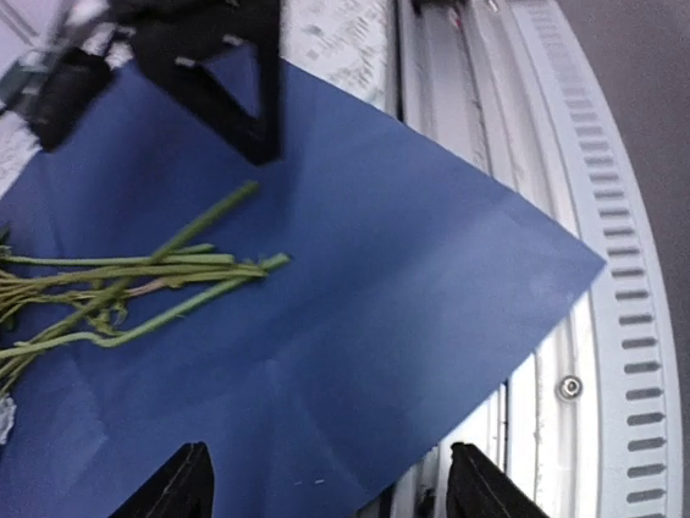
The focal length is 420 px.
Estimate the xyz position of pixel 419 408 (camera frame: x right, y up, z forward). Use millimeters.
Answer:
(33, -65, 171)

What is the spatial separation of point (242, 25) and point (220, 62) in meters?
0.231

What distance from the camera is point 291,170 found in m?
0.256

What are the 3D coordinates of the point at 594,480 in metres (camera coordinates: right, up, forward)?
(0.102, -0.089, 0.132)

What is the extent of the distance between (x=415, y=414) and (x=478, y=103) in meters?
0.182

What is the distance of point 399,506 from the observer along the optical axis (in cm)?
15.5

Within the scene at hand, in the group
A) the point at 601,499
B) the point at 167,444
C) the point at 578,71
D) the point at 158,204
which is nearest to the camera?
the point at 601,499

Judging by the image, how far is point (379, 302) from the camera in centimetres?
19.9

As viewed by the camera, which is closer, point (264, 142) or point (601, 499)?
point (601, 499)

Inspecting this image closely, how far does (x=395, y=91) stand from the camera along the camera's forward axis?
0.858ft

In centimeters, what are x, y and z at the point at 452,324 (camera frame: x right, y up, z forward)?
(4.9, -3.0, 18.4)

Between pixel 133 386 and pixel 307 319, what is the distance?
11.9cm

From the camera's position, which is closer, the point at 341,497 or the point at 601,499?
the point at 601,499

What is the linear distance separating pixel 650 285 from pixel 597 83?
0.133m

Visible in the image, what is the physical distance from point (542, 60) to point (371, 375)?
22.4 centimetres

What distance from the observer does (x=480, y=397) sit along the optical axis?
16.5cm

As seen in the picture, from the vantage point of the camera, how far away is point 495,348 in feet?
0.566

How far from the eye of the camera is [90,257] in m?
0.288

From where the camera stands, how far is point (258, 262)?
23.2 centimetres

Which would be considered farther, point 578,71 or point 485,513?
point 578,71

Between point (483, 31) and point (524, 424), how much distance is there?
258 millimetres

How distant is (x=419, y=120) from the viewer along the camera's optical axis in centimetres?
24.3

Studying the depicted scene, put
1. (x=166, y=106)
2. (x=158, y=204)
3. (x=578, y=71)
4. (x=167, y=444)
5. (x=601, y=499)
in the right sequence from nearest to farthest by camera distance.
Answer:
(x=601, y=499) → (x=167, y=444) → (x=578, y=71) → (x=158, y=204) → (x=166, y=106)
